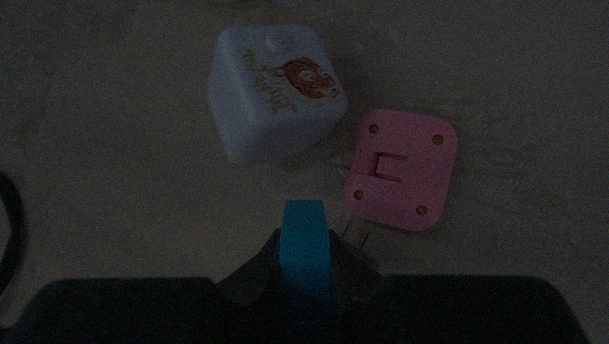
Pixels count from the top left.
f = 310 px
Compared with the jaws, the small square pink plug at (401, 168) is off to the right.
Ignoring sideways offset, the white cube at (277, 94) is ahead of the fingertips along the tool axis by 44 mm.
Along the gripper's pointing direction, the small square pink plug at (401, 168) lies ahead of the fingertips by 40 mm.
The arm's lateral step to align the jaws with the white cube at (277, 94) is 14 mm to the left.
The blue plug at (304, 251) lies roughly 50 mm from the fingertips.
